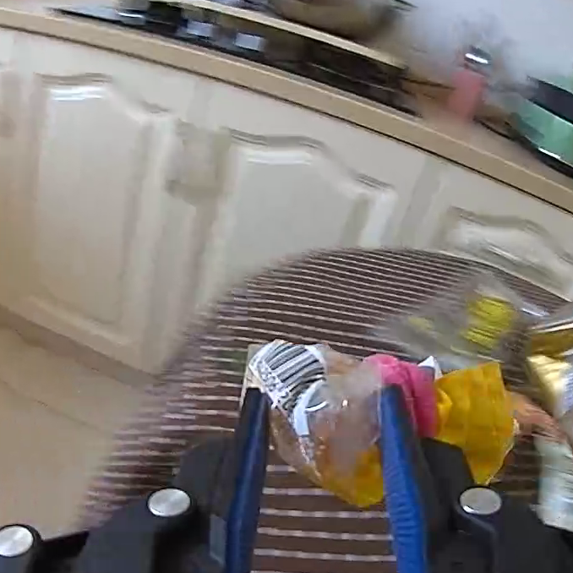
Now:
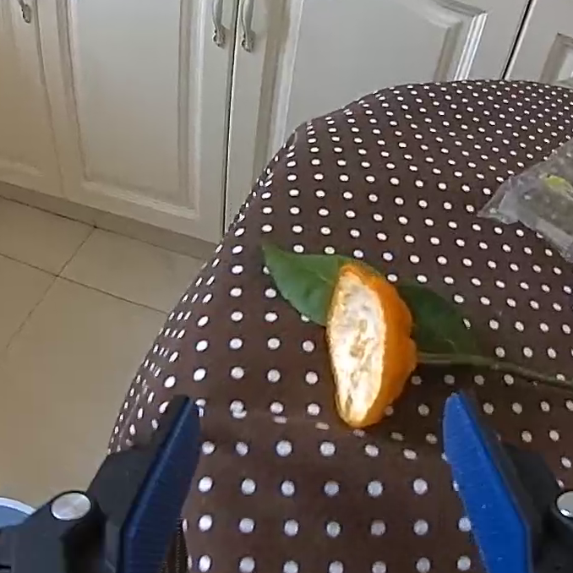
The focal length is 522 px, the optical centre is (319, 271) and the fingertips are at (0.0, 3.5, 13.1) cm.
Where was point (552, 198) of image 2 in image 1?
[415, 332]
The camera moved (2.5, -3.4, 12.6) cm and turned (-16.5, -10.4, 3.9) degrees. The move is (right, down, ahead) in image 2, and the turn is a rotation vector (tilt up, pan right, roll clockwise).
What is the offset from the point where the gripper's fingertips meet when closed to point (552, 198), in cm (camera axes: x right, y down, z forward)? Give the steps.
Same point in image 1: (415, 332)
Lens distortion: too large to triangulate
Estimated depth ≈ 22.0 cm
Right of the camera ≈ 10.6 cm
Down from the camera ≈ -3.4 cm
From the fingertips = (right, down, depth) - fingertips = (10.6, -3.4, 22.0) - (0.0, 3.5, 13.1) = (10.6, -6.9, 8.9) cm
Between the fingers? no
